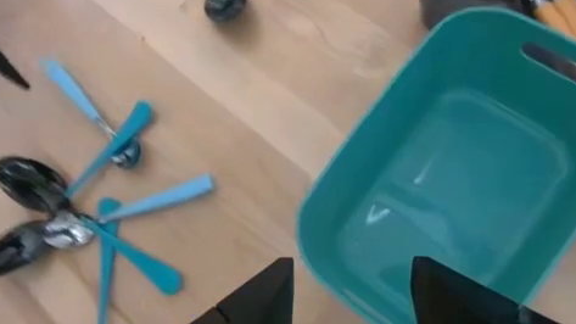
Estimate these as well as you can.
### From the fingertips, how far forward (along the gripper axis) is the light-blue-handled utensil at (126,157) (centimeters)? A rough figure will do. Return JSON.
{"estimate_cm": 24}

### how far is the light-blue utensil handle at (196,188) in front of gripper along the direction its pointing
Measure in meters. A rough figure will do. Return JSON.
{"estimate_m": 0.22}

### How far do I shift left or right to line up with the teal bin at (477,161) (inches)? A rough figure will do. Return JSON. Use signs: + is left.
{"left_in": -5}

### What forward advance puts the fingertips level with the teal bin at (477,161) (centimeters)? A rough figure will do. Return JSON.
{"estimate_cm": 20}

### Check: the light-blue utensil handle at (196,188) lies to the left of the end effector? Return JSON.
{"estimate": true}

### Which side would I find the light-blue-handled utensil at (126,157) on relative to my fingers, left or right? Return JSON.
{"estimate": "left"}

